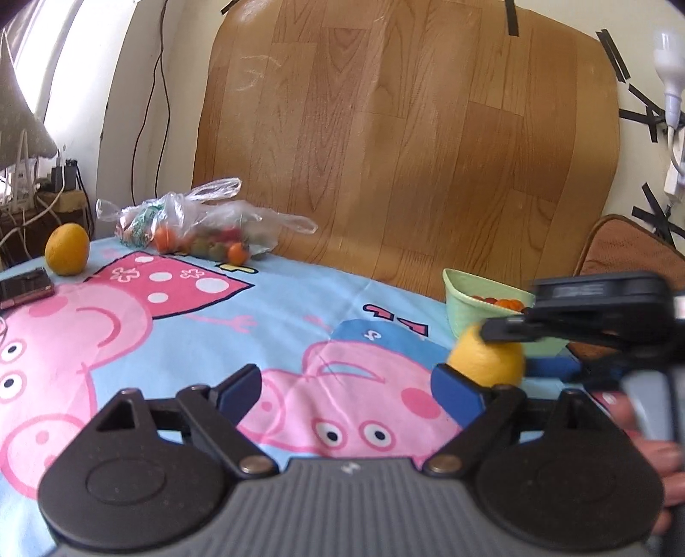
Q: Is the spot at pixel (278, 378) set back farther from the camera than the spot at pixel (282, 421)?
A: Yes
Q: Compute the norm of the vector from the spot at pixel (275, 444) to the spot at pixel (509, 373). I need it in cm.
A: 14.5 cm
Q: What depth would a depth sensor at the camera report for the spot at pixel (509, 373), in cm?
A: 17.7 cm
